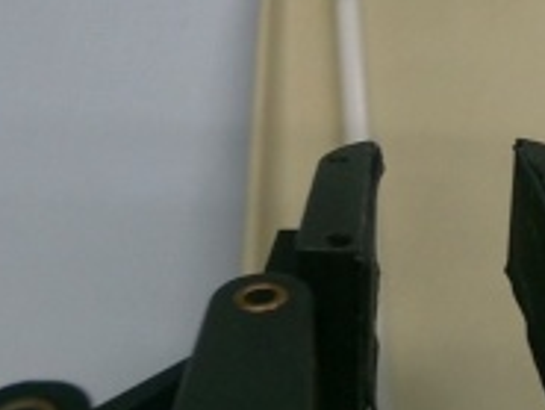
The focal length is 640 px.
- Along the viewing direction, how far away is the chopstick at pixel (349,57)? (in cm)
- 18.9 centimetres
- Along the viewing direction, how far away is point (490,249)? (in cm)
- 15.4 centimetres
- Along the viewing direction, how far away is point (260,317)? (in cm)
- 6.8 centimetres
